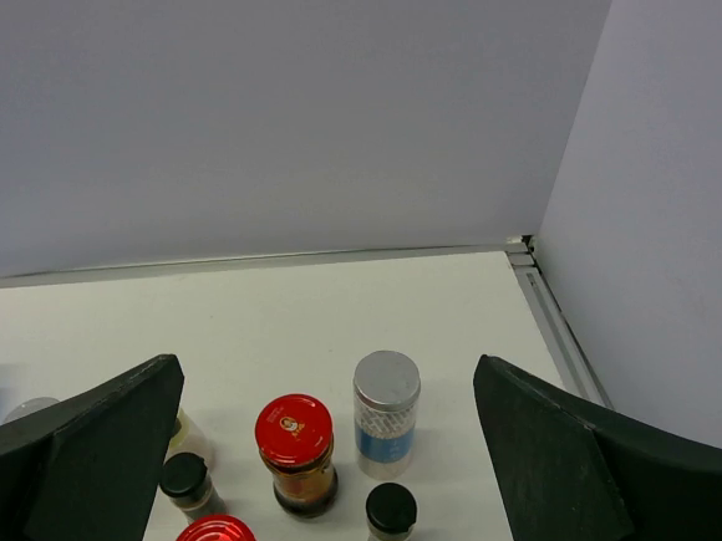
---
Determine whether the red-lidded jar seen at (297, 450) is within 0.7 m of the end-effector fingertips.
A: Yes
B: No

A: Yes

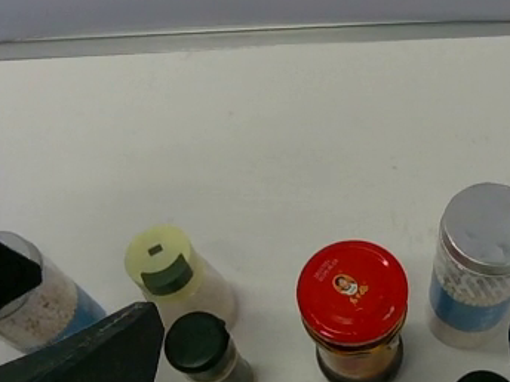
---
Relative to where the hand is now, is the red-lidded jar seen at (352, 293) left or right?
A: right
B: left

A: right

